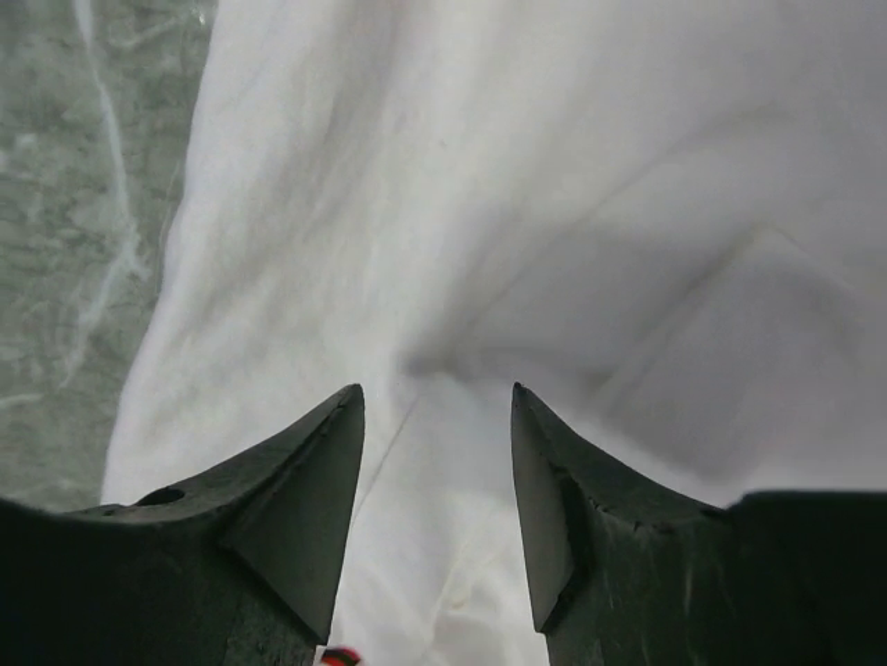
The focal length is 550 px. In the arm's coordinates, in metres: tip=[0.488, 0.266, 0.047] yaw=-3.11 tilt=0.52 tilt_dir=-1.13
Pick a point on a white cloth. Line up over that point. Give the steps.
White cloth: at (451, 200)
Spot straight below the gripper: (456, 356)
Gap right in the picture ≈ -0.001 m
Gap up in the picture ≈ 0.049 m
Picture right, in the arm's axes = (cos(yaw), sin(yaw)) = (cos(-3.11), sin(-3.11)) = (-1.000, -0.032)
Picture up, in the arm's axes = (-sin(yaw), cos(yaw)) = (0.032, -1.000)
Move = gap right × picture right + gap up × picture up = -0.001 × (-1.000, -0.032) + 0.049 × (0.032, -1.000) = (0.003, -0.049) m
Goal = tip + move = (0.488, 0.266) + (0.003, -0.049) = (0.491, 0.217) m
Length of the move = √(0.003² + (-0.049)²) = 0.049 m
Lined up before moving (within 0.02 m)? 0.049 ≥ 0.02, so no
